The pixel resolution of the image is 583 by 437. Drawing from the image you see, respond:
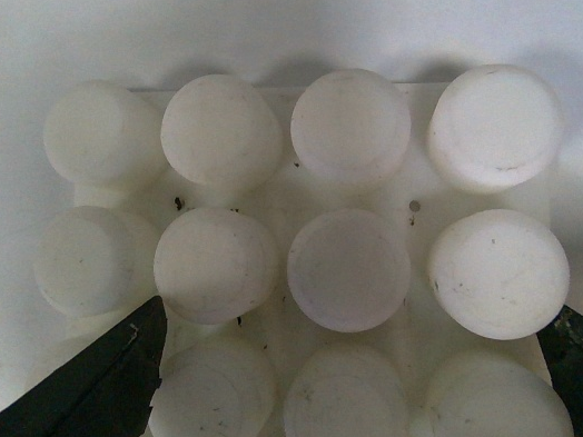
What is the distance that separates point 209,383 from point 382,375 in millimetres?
35

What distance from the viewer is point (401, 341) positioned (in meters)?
0.10

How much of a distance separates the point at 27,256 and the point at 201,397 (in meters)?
0.07

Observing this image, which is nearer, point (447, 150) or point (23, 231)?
point (447, 150)

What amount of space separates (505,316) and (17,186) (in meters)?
0.13

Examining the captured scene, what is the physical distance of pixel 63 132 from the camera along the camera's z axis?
101 millimetres

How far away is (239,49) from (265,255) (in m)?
0.06

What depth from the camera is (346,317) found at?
0.09m

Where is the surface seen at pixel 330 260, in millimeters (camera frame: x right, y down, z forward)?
(8, 8, 89)

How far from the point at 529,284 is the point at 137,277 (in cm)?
8.1

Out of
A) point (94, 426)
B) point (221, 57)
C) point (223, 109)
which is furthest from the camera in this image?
point (221, 57)

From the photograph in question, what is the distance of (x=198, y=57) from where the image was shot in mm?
119

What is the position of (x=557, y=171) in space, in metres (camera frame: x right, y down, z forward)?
(0.061, -0.011, 0.099)

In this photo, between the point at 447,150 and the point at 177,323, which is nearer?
the point at 447,150

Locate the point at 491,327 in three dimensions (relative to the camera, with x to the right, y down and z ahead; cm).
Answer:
(3.7, 2.0, 8.1)

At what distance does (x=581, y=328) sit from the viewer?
86 millimetres

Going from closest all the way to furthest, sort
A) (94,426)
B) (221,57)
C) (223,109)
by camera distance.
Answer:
(94,426)
(223,109)
(221,57)

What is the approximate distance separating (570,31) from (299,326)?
94 mm

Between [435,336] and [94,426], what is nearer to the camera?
[94,426]

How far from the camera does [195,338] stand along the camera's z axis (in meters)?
0.11

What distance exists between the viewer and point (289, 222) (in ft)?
0.35

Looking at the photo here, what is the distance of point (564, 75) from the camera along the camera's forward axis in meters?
0.10

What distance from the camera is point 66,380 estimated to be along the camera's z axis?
2.88 inches
